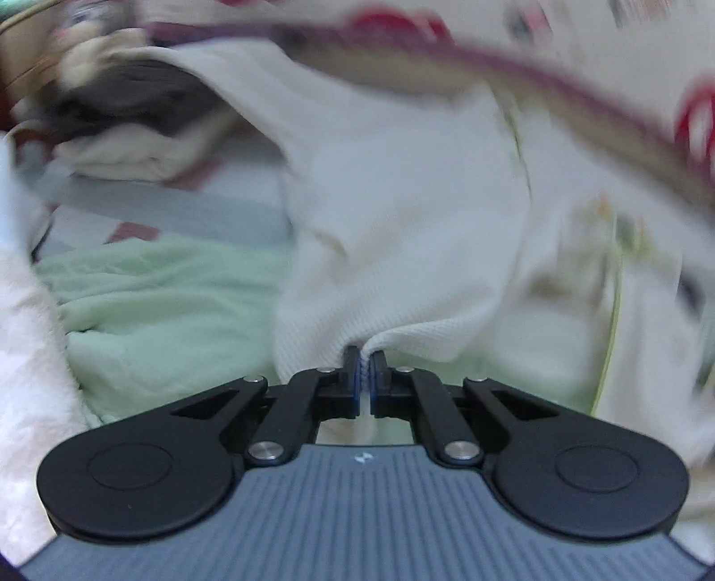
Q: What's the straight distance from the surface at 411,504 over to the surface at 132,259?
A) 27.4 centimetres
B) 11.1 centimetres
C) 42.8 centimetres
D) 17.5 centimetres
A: A
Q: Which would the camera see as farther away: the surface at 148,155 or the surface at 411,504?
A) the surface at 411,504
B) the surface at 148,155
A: B
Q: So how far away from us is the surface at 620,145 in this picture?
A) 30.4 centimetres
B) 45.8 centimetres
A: B
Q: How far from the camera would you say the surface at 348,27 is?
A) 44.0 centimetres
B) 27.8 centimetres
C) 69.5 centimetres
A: A
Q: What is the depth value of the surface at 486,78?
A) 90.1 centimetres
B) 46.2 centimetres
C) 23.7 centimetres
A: B
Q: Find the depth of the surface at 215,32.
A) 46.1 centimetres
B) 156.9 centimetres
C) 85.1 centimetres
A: A
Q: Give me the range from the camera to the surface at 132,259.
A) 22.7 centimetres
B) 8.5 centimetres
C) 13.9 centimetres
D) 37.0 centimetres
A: A
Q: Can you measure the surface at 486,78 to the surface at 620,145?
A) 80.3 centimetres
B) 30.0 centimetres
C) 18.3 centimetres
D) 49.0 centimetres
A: B
